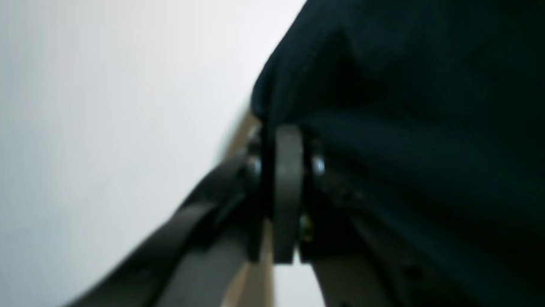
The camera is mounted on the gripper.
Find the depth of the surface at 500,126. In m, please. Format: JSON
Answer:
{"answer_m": 0.164}
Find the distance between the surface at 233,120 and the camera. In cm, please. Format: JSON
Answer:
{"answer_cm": 15.2}
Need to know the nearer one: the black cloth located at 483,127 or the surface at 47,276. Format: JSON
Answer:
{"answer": "surface at 47,276"}
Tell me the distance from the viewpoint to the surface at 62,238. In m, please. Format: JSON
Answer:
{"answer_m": 0.144}
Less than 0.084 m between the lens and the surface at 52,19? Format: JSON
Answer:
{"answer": false}
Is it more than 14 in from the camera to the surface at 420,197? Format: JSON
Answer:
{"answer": false}
